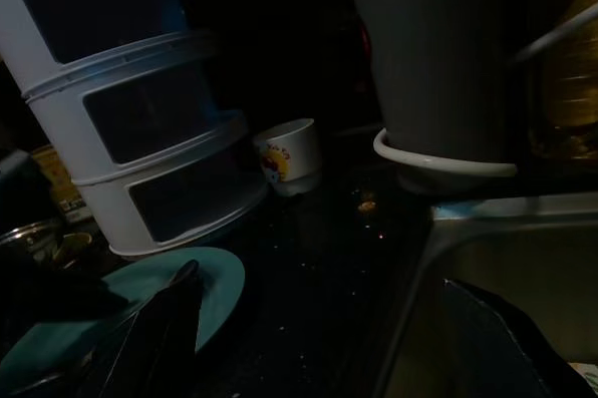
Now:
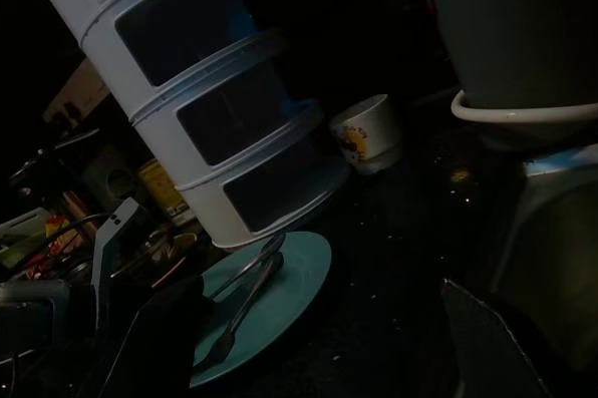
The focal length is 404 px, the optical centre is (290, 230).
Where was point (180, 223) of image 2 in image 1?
[74, 219]
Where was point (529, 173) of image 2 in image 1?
[435, 217]
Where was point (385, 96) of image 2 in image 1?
[311, 121]
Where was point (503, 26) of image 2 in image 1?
[429, 77]
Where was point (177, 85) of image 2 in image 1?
[88, 68]
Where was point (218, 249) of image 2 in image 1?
[115, 255]
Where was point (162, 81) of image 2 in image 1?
[69, 59]
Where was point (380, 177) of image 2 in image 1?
[298, 201]
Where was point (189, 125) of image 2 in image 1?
[96, 115]
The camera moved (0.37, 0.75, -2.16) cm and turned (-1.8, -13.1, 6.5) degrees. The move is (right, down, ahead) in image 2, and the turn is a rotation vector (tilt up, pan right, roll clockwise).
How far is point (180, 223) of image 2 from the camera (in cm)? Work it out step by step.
In image 1: (74, 219)
Lens distortion: small
Corrected for the turn = (74, 219) rotated by (1.8, 13.1, -6.5) degrees = (181, 225)
Disparity in y = 225 − 223 = 2 px, too small to triangulate
Depth ≈ 82.8 cm
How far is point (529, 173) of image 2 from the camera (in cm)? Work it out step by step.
In image 1: (435, 217)
Lens distortion: small
Corrected for the turn = (435, 217) rotated by (1.8, 13.1, -6.5) degrees = (547, 178)
Disparity in x = 547 − 529 = 18 px
Pixels from centre = 547 − 290 = 257 px
Depth = (focal length × move right − pixels from centre × move ahead) / disparity = (404 × 0.37 − 257 × (-2.16)) / 18 = (149.48 − (-555.12)) / 18 = 704.6 / 18 = 39.1 cm
